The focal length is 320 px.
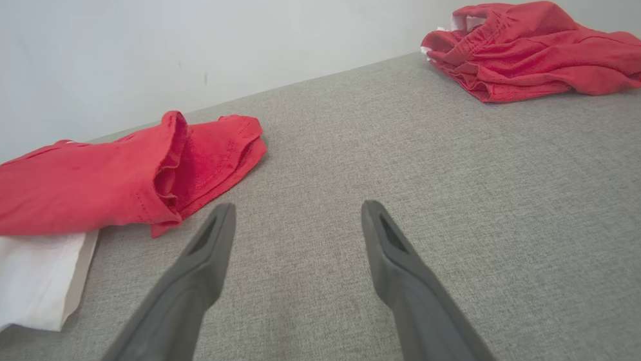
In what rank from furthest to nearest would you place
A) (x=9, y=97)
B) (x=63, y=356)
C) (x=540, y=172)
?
(x=9, y=97), (x=540, y=172), (x=63, y=356)

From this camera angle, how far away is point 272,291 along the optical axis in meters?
0.163

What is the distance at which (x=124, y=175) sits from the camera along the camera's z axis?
205 millimetres

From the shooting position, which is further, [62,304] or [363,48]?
[363,48]

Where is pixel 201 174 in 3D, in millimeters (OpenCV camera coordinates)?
(-90, -5, 236)

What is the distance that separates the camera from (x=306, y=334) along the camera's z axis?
0.143 meters

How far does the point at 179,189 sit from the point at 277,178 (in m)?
0.072

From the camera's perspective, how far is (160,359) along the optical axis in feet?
0.181

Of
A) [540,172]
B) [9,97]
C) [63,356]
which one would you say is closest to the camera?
[63,356]

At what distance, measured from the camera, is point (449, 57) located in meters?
0.300

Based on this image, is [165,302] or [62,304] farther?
[62,304]

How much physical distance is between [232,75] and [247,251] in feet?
1.550

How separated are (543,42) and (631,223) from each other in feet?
0.608

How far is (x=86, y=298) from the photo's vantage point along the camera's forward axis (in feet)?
0.589

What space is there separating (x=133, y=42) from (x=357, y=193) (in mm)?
528

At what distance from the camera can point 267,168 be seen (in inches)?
9.80

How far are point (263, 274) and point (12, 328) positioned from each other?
16.2cm

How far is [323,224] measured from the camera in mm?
193

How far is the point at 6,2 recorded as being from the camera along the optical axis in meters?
0.471

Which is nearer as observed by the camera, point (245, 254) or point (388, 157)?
point (245, 254)

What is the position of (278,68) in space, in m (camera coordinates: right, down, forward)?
(-0.076, -0.205, 0.584)

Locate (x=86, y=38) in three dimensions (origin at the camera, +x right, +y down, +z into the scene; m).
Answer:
(-0.390, -0.238, 0.515)

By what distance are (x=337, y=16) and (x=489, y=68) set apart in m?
0.352
